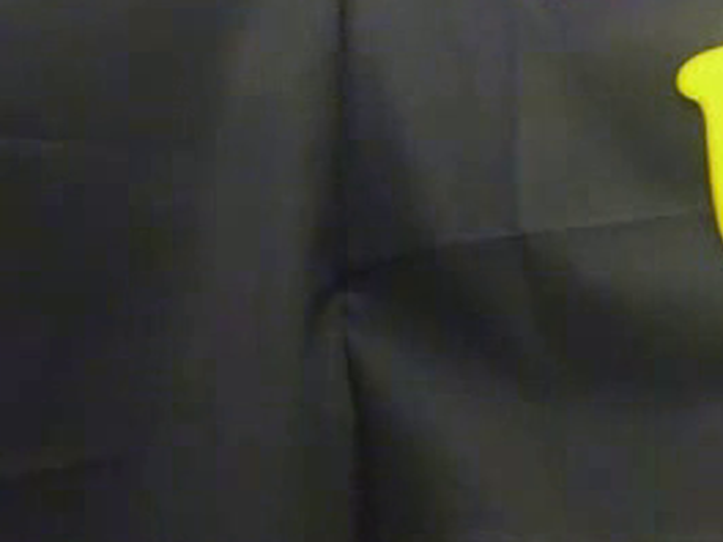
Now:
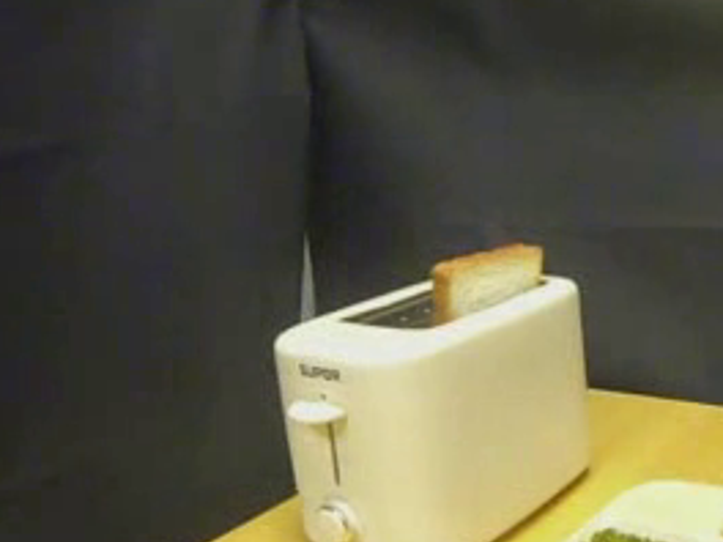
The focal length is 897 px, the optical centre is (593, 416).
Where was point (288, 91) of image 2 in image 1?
[332, 396]
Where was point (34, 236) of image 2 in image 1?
out of view
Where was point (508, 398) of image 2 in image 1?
out of view
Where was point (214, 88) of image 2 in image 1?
[261, 397]
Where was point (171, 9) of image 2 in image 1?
[215, 316]
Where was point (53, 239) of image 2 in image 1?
out of view
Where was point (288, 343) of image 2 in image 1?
out of view
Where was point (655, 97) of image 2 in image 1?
[688, 408]
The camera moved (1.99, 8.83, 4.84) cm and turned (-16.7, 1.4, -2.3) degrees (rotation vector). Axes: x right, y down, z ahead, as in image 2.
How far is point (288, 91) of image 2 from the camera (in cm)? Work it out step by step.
Match in image 1: (332, 396)
Lens distortion: too large to triangulate
Depth ≈ 88.4 cm
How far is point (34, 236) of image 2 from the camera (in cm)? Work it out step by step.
Match in image 1: out of view, so can't triangulate
Depth ≈ 67.8 cm
